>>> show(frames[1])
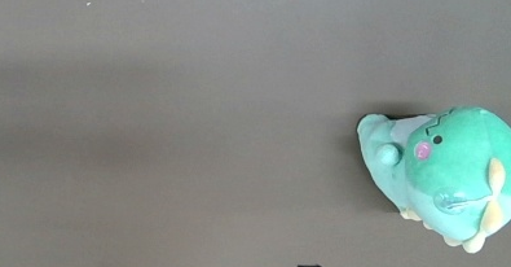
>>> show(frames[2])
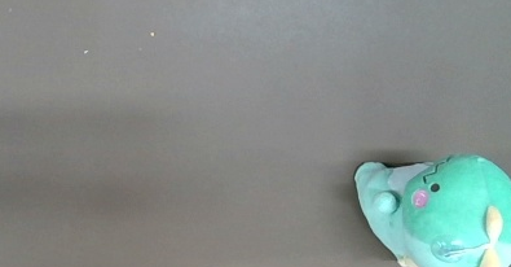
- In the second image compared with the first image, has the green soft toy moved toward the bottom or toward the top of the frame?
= toward the bottom
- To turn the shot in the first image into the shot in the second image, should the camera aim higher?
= yes
